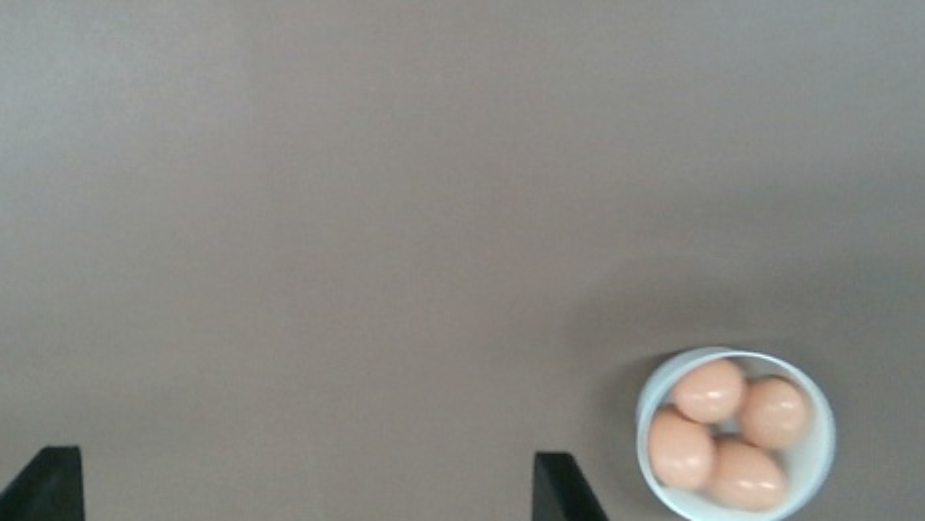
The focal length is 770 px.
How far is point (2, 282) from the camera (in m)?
0.549
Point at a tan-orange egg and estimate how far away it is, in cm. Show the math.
Position in the image: (749, 482)
Endpoints: (713, 469), (787, 483)
Span in the image = sqrt((787 - 713)**2 + (483 - 469)**2) = 75 px
Real span ~ 4.4 cm
Distance = focal length * real span / span in the image = 770 * 4.4 / 75 = 45.2 cm
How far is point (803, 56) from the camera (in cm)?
49.1
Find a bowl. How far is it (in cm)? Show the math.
Position in the image: (807, 462)
Endpoints: (636, 438), (834, 438)
Span in the image = 834 - 636 = 198 px
Real span ~ 12.2 cm
Distance = focal length * real span / span in the image = 770 * 12.2 / 198 = 47.4 cm
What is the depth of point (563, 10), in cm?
49.8
